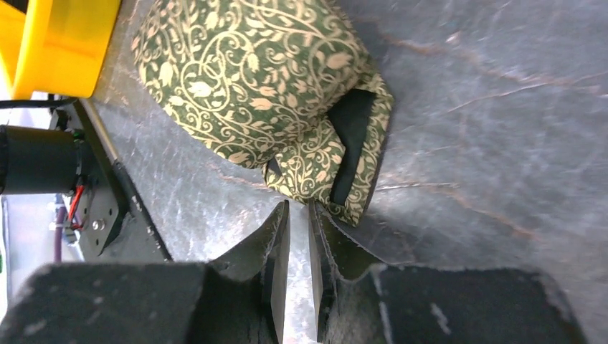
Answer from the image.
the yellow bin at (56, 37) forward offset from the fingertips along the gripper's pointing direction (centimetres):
17.7
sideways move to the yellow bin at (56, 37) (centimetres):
21.1 left
